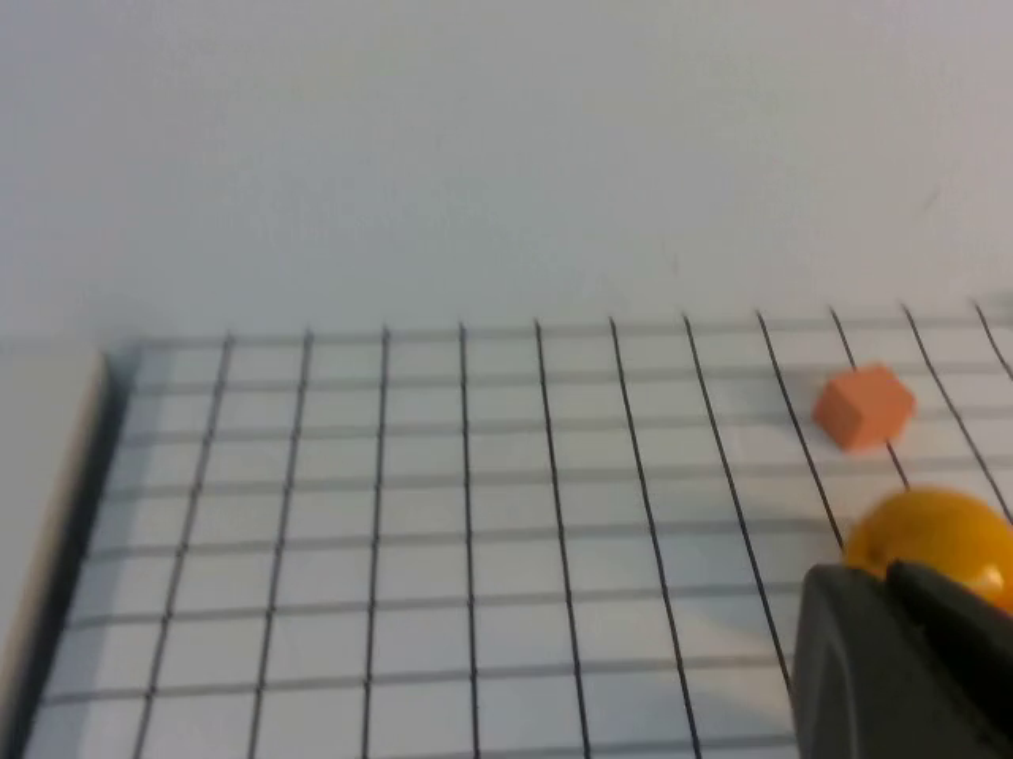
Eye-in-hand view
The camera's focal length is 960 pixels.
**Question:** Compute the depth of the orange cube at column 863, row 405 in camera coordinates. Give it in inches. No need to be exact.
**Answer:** 22 in

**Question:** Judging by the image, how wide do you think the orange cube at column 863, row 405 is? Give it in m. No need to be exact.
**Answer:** 0.05 m

